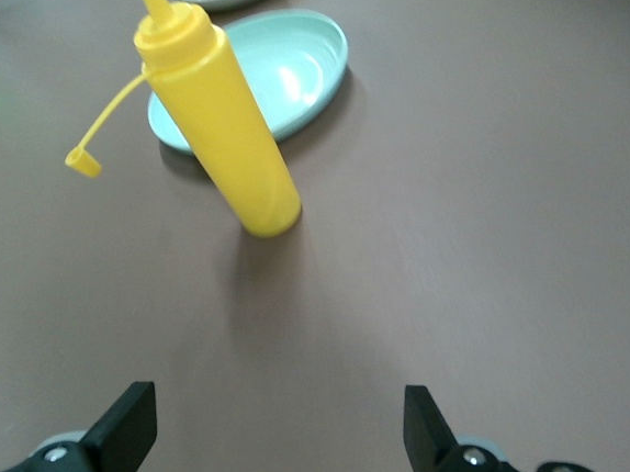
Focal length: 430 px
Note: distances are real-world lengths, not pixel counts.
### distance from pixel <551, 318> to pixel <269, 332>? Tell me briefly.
The estimated distance from pixel <269, 332> to pixel <551, 318> is 6.2 inches.

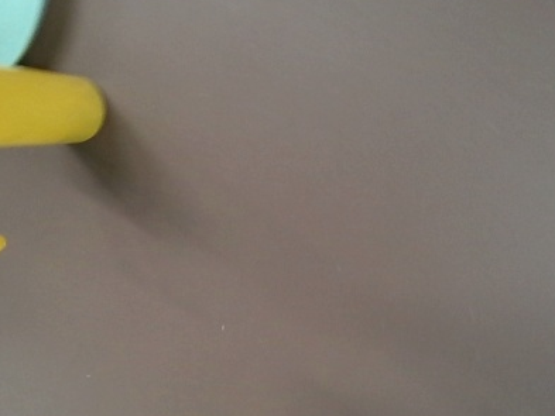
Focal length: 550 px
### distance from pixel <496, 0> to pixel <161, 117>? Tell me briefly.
The estimated distance from pixel <161, 117> to pixel <496, 0> is 8.6 inches.

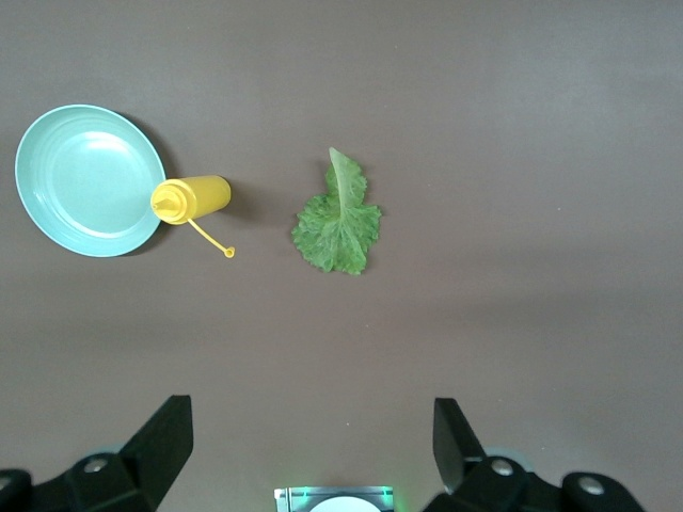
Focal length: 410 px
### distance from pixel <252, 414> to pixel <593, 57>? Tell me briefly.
The estimated distance from pixel <593, 57> to pixel <252, 414> is 27.4 inches.

